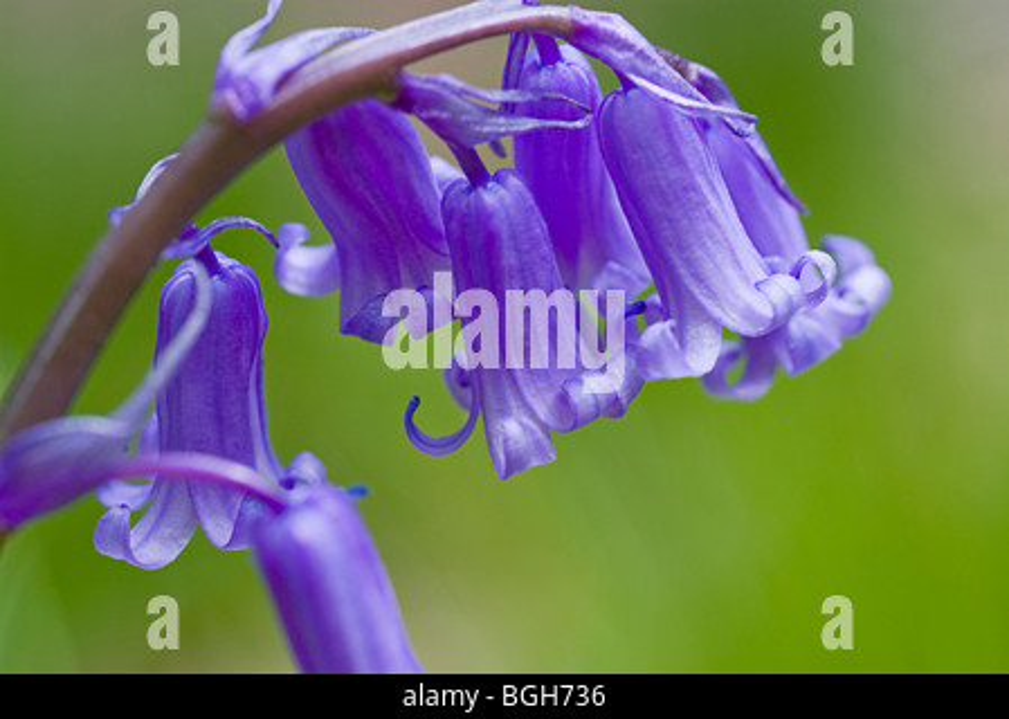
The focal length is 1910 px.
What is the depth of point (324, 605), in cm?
8.3
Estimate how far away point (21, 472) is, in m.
0.079
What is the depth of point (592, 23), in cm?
8.9
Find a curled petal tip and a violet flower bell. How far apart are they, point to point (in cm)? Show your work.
Curled petal tip: at (441, 441), depth ≈ 10.0 cm
Violet flower bell: at (778, 252), depth ≈ 10.8 cm
Gap across the image ≈ 2.1 cm
Depth gap = 10.8 - 10.0 = 0.8 cm
Distance = sqrt(gap across the image^2 + depth gap^2) = sqrt(2.1^2 + 0.8^2) = 2.2 cm
